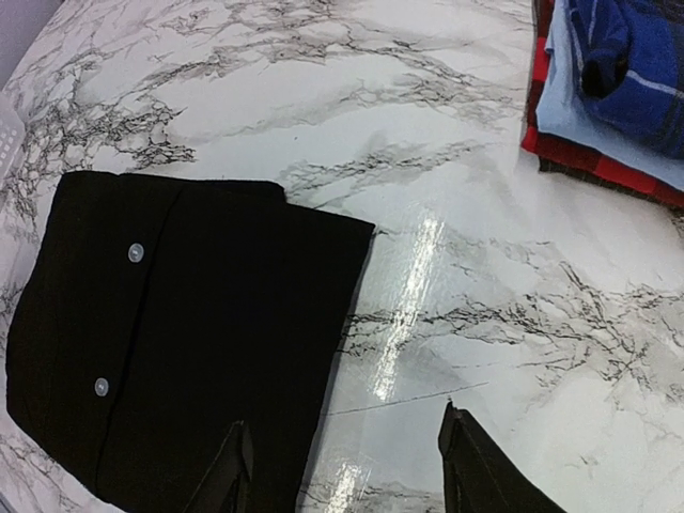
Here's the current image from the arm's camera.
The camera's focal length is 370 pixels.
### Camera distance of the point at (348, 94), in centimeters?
24

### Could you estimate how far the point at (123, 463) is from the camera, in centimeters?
18

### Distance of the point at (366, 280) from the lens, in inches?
8

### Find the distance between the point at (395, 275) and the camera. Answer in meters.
0.20

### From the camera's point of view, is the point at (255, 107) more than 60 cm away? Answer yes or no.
No.

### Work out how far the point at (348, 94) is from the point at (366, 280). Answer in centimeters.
13

